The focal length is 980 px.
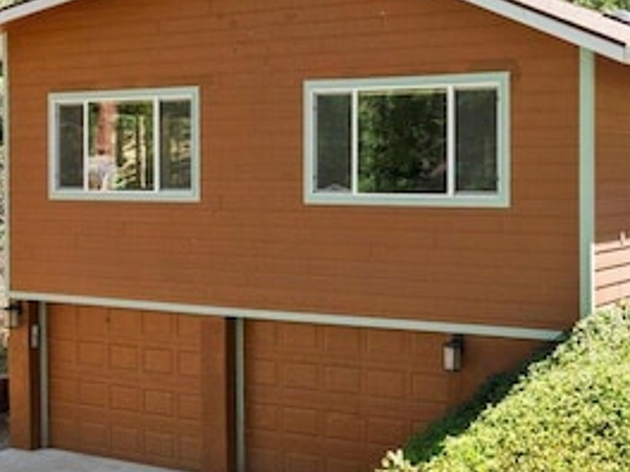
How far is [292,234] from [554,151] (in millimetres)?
2818

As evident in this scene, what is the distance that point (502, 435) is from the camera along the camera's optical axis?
6137 millimetres

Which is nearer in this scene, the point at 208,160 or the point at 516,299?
the point at 516,299

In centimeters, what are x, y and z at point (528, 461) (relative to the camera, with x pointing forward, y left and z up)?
(546, -120, -127)

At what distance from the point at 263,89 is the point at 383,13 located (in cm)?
148

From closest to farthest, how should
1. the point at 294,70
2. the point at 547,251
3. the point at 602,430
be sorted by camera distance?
the point at 602,430
the point at 547,251
the point at 294,70

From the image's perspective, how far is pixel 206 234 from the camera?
33.5ft

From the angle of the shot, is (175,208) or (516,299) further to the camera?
(175,208)

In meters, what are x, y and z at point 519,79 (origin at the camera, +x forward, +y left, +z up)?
(8.02, -1.69, 1.30)

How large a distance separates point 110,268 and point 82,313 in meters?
0.89

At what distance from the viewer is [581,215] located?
771cm

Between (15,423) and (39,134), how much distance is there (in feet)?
11.1

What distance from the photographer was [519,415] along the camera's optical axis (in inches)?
250

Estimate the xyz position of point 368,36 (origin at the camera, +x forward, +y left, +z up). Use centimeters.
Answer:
(892, -49, 180)

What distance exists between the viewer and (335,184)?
9225 millimetres

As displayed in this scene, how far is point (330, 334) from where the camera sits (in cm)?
964

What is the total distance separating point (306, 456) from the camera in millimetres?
10003

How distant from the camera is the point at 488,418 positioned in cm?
673

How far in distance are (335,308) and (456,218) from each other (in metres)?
1.60

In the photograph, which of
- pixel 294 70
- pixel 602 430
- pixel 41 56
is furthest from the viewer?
pixel 41 56

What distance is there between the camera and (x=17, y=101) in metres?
11.6

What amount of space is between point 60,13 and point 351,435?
5.53 metres
